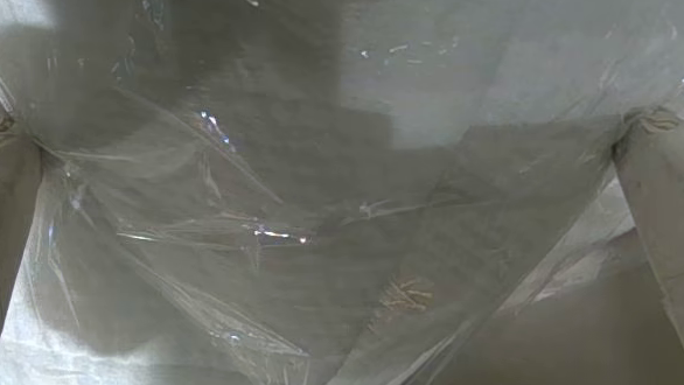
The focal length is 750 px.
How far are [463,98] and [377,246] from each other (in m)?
0.035

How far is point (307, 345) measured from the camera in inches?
6.43

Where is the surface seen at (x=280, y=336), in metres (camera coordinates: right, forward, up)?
(-0.014, 0.163, -0.031)

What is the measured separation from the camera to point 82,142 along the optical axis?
13.4 cm

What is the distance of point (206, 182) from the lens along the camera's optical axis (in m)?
0.141

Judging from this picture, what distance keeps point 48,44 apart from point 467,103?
0.244 feet

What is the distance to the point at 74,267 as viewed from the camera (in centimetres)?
15.1

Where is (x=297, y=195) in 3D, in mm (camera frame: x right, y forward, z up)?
(-9, 143, 0)

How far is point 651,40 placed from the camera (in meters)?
0.136

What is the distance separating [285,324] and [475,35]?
72 mm

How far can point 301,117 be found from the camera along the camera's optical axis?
0.135 meters

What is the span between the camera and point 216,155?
13.7 centimetres

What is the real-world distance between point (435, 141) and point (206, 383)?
76 millimetres

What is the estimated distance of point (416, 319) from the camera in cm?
16.1

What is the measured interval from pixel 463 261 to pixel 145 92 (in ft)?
0.238

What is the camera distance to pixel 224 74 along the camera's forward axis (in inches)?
5.07

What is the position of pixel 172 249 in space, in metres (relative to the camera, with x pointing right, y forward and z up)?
(-0.035, 0.150, -0.011)

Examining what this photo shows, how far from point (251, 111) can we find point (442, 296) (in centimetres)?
5.8
